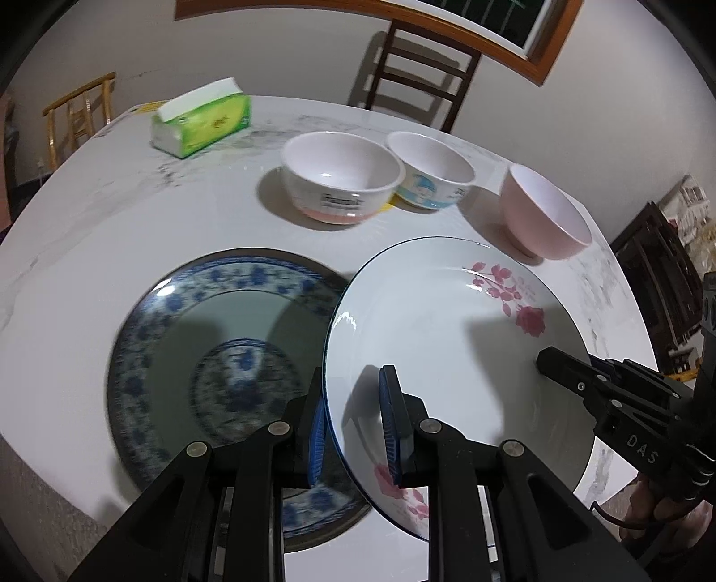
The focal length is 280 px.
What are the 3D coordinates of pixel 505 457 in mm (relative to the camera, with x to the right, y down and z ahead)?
(43, 44, 62)

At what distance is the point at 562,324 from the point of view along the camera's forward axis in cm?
15.0

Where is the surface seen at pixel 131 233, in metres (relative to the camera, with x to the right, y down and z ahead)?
(-0.231, -0.072, 0.206)

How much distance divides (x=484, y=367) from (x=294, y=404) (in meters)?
0.113

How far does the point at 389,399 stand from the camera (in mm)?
95

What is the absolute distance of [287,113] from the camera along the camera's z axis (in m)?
0.400

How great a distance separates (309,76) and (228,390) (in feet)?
3.710

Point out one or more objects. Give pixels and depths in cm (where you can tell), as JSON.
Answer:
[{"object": "larger pink bowl", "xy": [544, 220], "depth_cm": 24.2}, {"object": "white-and-pink bowl", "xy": [340, 181]}, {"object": "green tissue pack", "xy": [202, 119], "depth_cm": 26.2}, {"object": "blue-patterned plate", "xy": [197, 358], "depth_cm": 15.8}, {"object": "white-and-blue bowl", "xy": [430, 170]}]

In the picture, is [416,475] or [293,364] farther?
[293,364]

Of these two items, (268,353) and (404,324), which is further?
(268,353)

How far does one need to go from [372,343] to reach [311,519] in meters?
0.107

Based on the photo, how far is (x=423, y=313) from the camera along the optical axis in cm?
15.4

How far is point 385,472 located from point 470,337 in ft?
0.314

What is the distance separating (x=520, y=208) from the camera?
266 mm

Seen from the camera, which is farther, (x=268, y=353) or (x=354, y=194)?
(x=354, y=194)

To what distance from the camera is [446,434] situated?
7.5 centimetres

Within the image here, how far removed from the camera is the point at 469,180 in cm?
28.2

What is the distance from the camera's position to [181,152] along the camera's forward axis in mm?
271
